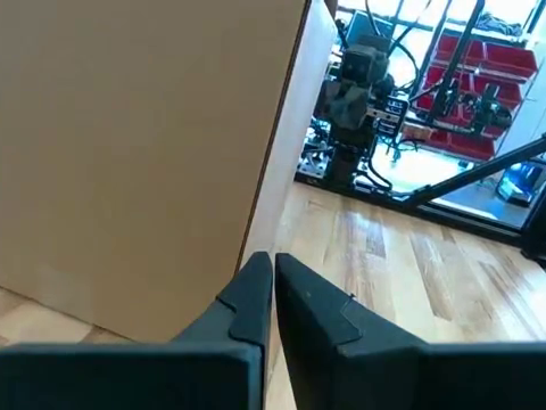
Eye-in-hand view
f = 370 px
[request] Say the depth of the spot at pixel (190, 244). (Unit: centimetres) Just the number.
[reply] 26.0
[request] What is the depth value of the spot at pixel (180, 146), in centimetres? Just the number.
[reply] 23.5
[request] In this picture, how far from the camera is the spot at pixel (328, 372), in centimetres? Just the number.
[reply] 6.3
